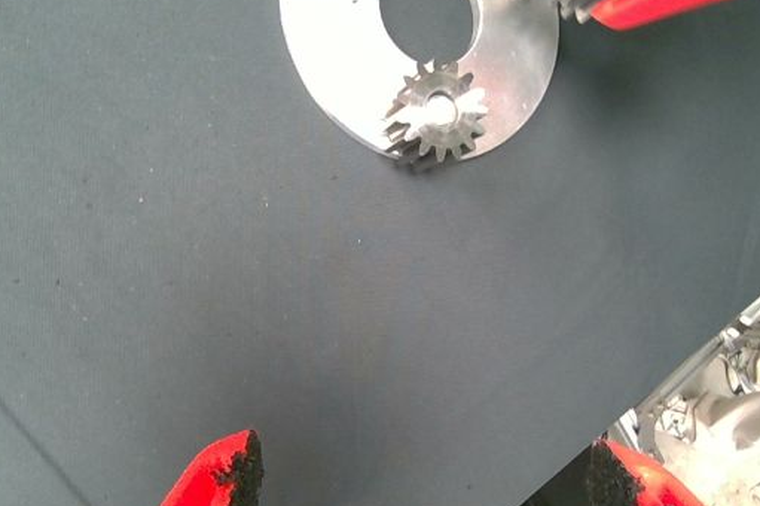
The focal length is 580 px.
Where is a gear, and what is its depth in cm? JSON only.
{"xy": [433, 116], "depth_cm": 24.6}
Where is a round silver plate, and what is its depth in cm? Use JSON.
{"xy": [344, 54], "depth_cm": 25.1}
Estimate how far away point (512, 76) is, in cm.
27.5
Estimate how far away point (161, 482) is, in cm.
24.1
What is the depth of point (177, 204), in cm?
23.7
